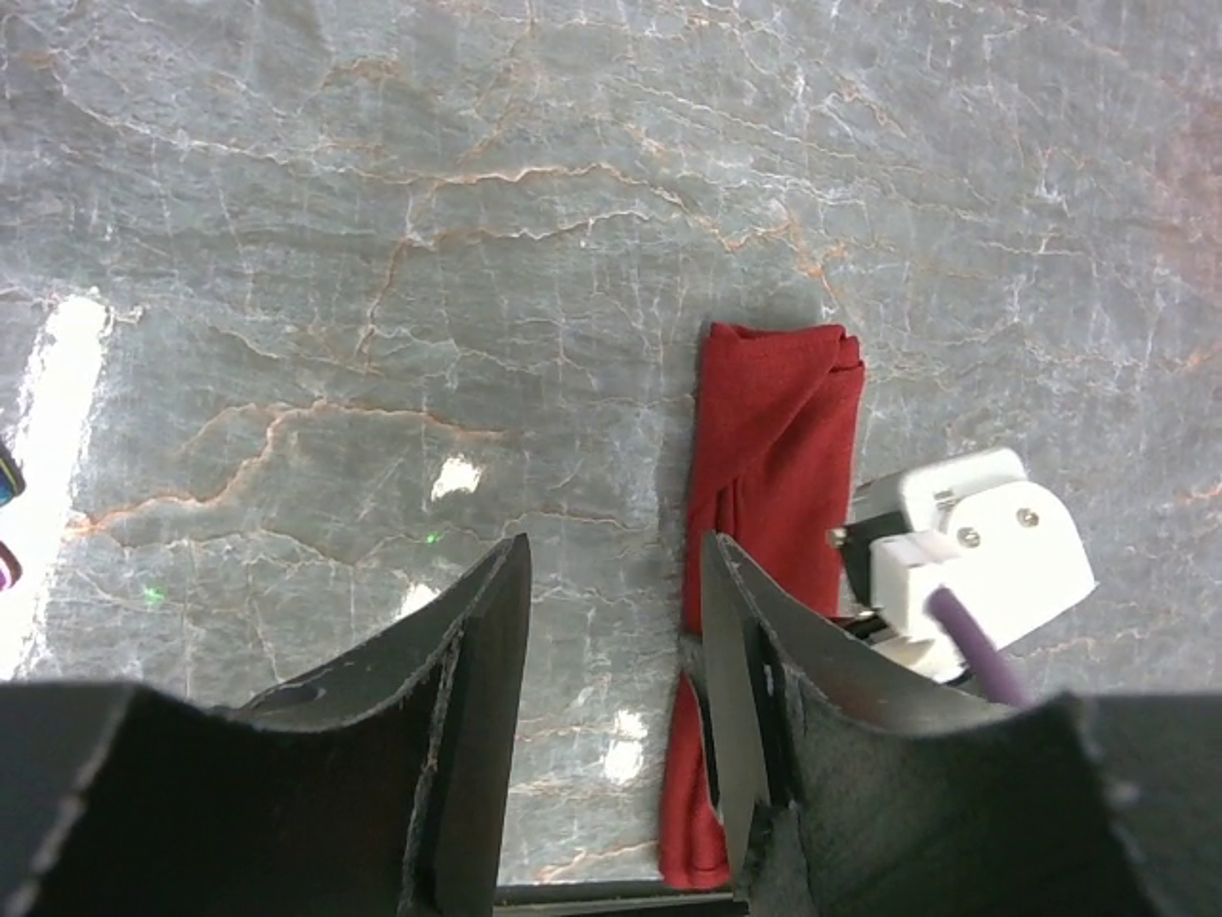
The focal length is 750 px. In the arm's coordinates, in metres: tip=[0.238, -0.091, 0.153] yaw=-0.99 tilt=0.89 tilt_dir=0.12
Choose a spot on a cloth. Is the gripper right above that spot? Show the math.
Cloth: pixel (778, 396)
Going straight down, the gripper lands at: (427, 476)
Offset right in the picture: about 0.150 m
Offset up in the picture: about 0.027 m
Picture right, in the arm's axes = (cos(yaw), sin(yaw)) = (cos(-0.99), sin(-0.99)) = (0.549, -0.836)
Picture up, in the arm's axes = (-sin(yaw), cos(yaw)) = (0.836, 0.549)
Move = offset right * picture right + offset up * picture up = 0.150 * (0.549, -0.836) + 0.027 * (0.836, 0.549) = (0.105, -0.111) m
Target = tip + move = (0.238, -0.091) + (0.105, -0.111) = (0.343, -0.202) m
Distance to move = sqrt(0.105^2 + (-0.111)^2) = 0.153 m
Lined up (within 0.02 m)? 0.153 >= 0.02, so no
